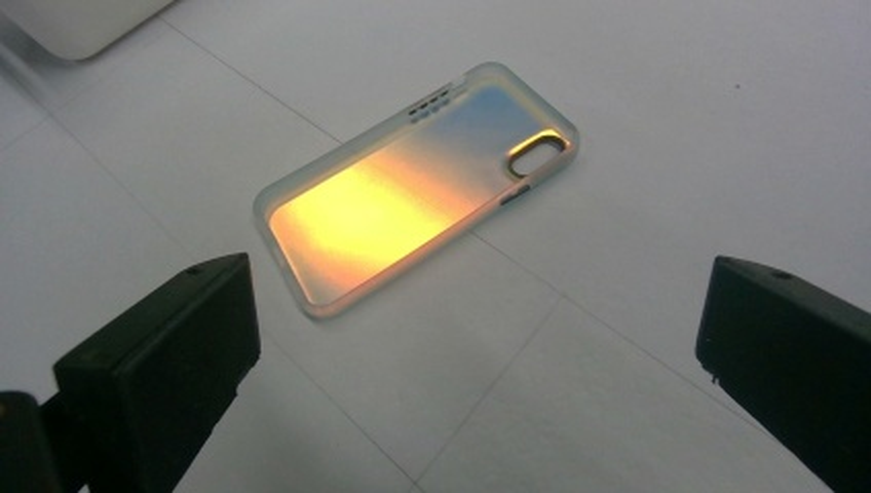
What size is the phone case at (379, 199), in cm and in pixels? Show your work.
Real span ≈ 15.3 cm
Endpoints: (279, 264), (539, 98)
Span in pixels = sqrt((539 - 279)^2 + (264 - 98)^2) = 308 px
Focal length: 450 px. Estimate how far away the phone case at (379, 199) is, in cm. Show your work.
Distance from the camera = focal length * real span / span in pixels = 450 * 15.3 / 308 = 22.4 cm
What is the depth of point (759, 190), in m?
0.194
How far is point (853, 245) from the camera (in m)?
0.178
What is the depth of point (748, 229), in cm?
18.6
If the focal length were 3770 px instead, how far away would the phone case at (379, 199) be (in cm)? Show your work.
Distance from the camera = focal length * real span / span in pixels = 3770 * 15.3 / 308 = 187.3 cm
